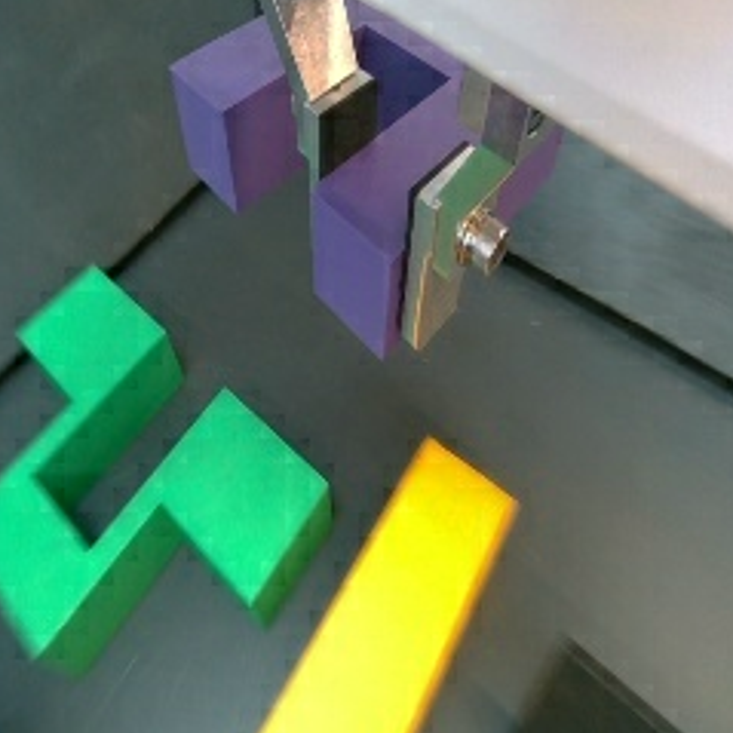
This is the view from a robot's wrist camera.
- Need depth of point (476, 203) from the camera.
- About 4.4 inches.
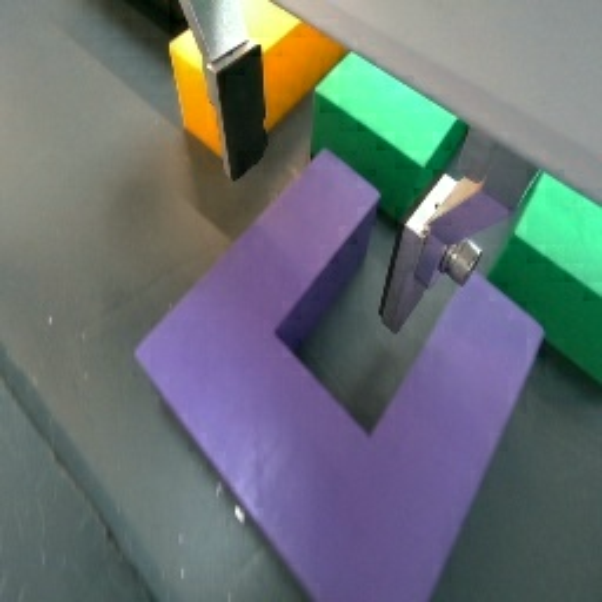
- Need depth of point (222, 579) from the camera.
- About 4.7 inches.
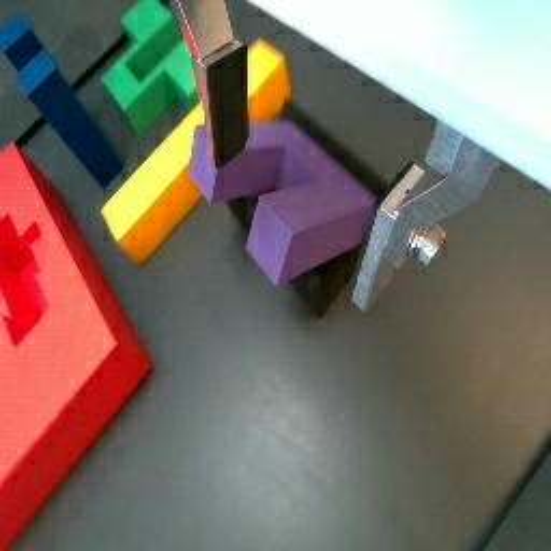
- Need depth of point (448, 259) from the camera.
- About 10.2 inches.
